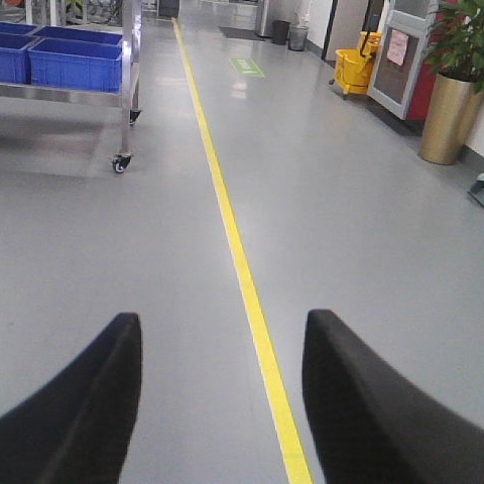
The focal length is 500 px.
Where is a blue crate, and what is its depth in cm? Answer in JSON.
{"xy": [70, 65], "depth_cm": 234.2}
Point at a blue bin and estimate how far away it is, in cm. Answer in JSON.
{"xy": [53, 32], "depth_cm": 277.4}
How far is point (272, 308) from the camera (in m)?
1.734
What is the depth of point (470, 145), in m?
3.205
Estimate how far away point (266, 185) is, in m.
2.631
